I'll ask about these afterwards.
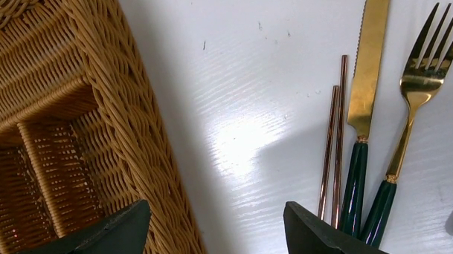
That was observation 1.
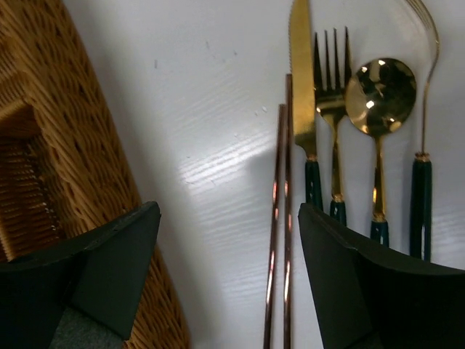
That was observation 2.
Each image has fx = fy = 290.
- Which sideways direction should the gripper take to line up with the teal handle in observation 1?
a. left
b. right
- b
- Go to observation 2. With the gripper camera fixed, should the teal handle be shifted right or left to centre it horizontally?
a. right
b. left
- b
